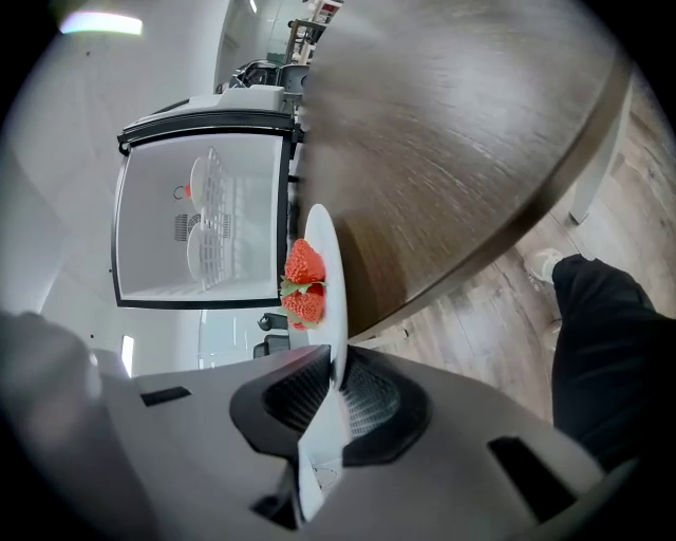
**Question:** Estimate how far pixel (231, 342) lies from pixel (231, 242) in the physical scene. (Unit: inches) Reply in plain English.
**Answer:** The distance from pixel (231, 242) to pixel (231, 342) is 111.6 inches.

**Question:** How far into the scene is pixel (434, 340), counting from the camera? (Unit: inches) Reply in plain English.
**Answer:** In camera coordinates, pixel (434, 340) has a depth of 33.9 inches.

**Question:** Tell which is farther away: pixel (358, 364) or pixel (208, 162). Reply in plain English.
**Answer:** Of pixel (358, 364) and pixel (208, 162), the one with the larger depth is pixel (208, 162).

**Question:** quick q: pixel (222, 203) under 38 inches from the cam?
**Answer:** yes

